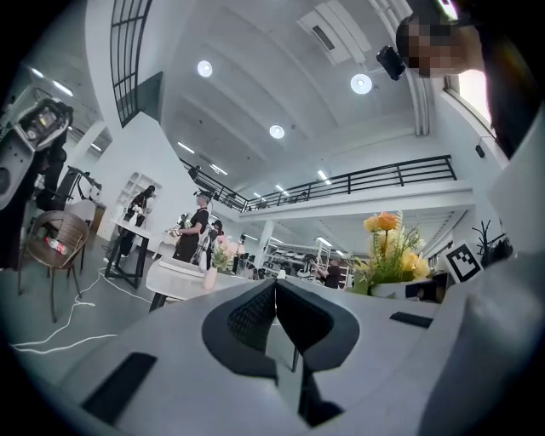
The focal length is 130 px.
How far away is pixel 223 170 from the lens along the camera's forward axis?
27.096 ft

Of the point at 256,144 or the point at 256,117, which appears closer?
the point at 256,117

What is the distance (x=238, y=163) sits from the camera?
744.9 centimetres

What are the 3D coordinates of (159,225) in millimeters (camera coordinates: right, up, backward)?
(-3132, -241, -2848)

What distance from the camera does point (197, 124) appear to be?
5.293m

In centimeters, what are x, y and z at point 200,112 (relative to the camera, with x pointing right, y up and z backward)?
(-350.8, 497.7, -467.0)

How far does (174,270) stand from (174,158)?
407.6cm

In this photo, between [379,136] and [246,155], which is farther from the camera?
[246,155]

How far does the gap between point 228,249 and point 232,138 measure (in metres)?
7.060

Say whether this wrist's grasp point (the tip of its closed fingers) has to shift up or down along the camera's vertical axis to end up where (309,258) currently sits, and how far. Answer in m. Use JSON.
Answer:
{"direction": "down", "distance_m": 1.007}

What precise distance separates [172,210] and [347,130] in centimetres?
660.4

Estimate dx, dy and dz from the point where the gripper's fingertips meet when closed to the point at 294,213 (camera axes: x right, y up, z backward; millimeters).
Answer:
(645, 155, -3964)

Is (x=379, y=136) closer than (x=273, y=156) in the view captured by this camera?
Yes

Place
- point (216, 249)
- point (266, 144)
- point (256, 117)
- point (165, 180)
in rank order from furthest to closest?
point (266, 144), point (256, 117), point (165, 180), point (216, 249)

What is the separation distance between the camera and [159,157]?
2826 mm

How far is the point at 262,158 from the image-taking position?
6.784m

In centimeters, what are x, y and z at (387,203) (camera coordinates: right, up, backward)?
(240.3, 26.5, -218.5)

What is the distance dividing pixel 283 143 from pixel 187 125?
5343 millimetres

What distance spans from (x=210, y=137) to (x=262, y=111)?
3385mm

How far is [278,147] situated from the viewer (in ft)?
19.632

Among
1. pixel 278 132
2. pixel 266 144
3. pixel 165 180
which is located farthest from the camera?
pixel 266 144

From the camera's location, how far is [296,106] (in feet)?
12.795

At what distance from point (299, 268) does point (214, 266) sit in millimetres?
3010

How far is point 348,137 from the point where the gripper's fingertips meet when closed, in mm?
5700

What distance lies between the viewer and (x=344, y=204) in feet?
9.589

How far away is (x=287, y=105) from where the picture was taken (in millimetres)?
3918

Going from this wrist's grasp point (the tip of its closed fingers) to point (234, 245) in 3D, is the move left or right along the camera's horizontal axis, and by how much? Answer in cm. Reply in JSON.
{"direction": "left", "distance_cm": 21.4}
